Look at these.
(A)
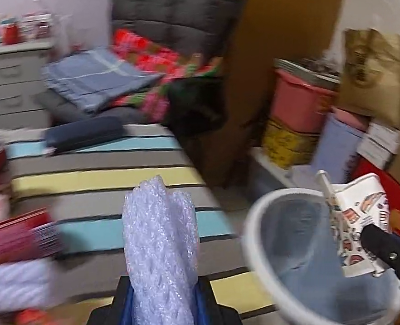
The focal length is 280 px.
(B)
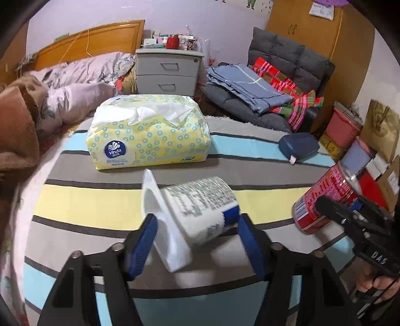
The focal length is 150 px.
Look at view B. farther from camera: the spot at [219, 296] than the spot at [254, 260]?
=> yes
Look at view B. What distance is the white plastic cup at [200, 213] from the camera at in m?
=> 0.099 metres
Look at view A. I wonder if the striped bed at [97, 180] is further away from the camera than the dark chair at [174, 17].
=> no
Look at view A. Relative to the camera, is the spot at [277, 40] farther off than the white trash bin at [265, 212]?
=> yes
